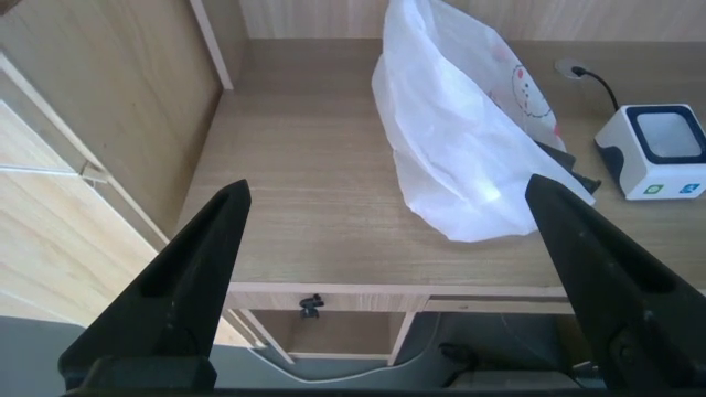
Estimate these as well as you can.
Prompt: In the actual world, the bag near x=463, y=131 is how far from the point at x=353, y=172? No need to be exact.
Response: 153 millimeters.

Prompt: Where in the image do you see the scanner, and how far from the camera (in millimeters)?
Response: x=656, y=149, 431 millimeters

